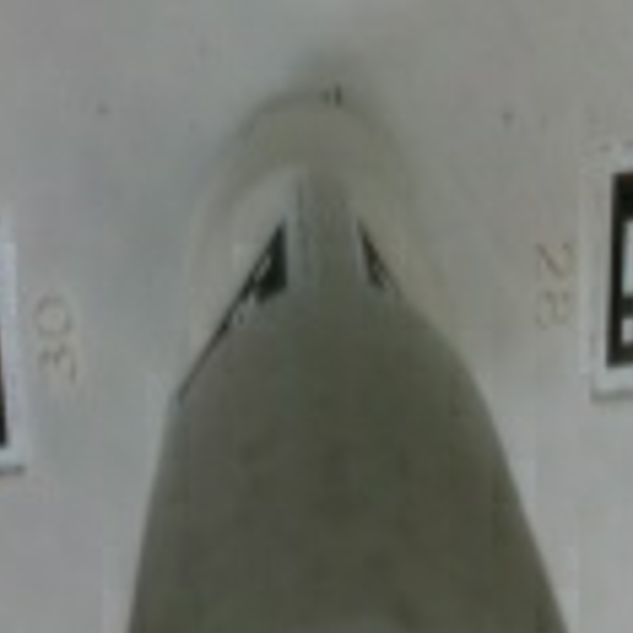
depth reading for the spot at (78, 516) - 0.148 meters
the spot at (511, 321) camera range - 0.146 meters
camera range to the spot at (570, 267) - 0.145 meters
